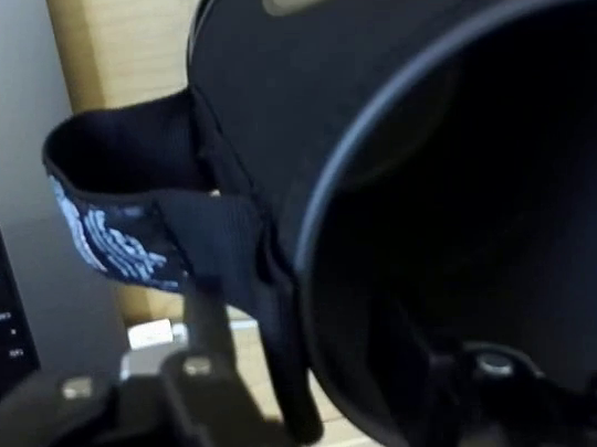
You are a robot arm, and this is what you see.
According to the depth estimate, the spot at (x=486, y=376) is 13 cm from the camera.
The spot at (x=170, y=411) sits 12 cm from the camera.
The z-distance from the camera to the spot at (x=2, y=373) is 32 cm.
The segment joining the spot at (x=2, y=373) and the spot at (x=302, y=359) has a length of 21 cm.
